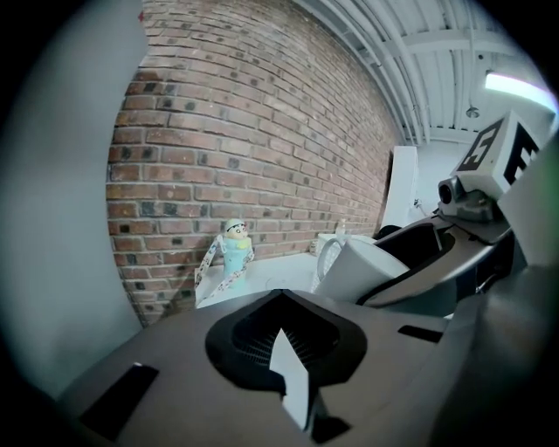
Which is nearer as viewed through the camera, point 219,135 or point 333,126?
point 219,135

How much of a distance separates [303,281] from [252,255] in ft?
0.782

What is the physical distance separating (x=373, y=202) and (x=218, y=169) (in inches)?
55.60

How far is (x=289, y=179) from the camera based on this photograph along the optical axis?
1.914ft

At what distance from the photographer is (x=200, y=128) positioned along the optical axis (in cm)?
34.1

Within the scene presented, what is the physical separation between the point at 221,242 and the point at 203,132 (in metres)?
0.369

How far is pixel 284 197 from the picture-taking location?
0.597 metres

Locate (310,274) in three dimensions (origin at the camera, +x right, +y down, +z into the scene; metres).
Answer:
(0.140, 0.212, 0.553)

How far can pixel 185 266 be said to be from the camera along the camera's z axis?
1.436ft

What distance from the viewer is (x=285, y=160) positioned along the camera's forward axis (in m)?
0.542

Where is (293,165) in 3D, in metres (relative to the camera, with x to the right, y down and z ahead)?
(0.070, -0.281, 0.572)

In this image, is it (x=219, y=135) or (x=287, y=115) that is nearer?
(x=219, y=135)

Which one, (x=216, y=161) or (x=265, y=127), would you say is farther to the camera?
(x=265, y=127)

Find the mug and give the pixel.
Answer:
(370, 266)

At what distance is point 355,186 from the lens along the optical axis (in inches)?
35.91

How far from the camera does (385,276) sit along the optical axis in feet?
0.245

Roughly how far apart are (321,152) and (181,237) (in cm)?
76.1

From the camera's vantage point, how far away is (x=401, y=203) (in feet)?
3.744
